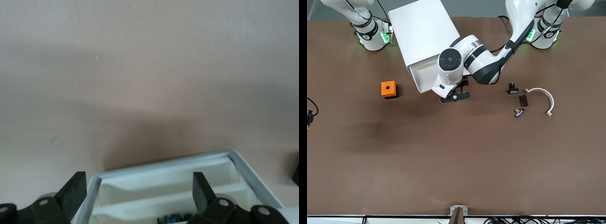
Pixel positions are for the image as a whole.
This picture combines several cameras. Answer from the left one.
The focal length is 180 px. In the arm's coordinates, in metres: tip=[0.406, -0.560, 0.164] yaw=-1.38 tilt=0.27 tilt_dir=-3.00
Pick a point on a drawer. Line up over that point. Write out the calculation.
Drawer: pixel (172, 180)
Going straight down, the gripper lands at: (146, 115)
Gap right in the image ~ 0.050 m
Gap up in the image ~ -0.129 m
Image right, in the arm's axes = (cos(yaw), sin(yaw)) = (cos(-1.38), sin(-1.38)) = (0.190, -0.982)
Image up, in the arm's axes = (-sin(yaw), cos(yaw)) = (0.982, 0.190)
Move = gap right * image right + gap up * image up = 0.050 * (0.190, -0.982) + (-0.129) * (0.982, 0.190) = (-0.117, -0.074) m
Goal = tip + move = (0.406, -0.560) + (-0.117, -0.074) = (0.289, -0.634) m
Distance to move = sqrt((-0.117)**2 + (-0.074)**2) = 0.138 m
Already lined up (within 0.02 m)? 0.138 >= 0.02, so no
